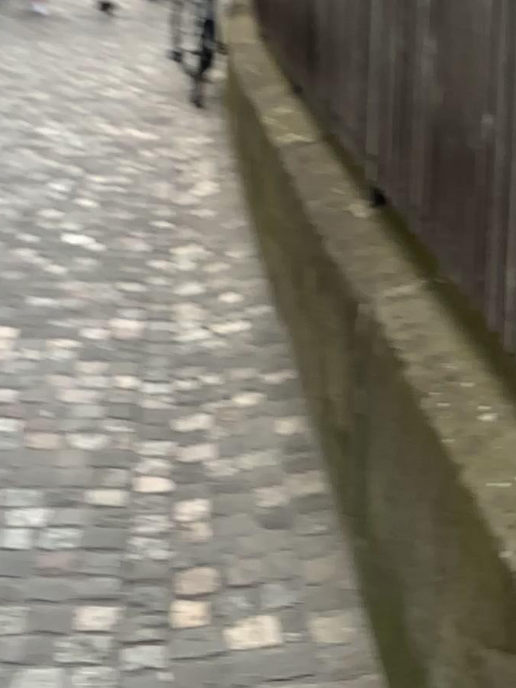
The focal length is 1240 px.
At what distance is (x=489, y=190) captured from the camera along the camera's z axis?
5.66 feet

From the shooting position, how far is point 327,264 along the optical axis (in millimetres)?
2816

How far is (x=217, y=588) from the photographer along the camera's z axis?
8.49 ft

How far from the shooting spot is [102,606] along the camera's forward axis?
2543 millimetres

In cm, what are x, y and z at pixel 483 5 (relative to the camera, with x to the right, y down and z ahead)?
(32, -48, 171)

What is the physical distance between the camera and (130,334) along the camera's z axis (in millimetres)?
3997

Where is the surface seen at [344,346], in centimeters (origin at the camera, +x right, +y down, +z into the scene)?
(17, 0, 249)

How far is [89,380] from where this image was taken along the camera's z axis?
3.64 m

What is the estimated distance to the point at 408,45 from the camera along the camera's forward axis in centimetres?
227

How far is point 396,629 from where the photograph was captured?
2.03 metres

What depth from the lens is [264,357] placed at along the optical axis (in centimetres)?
375
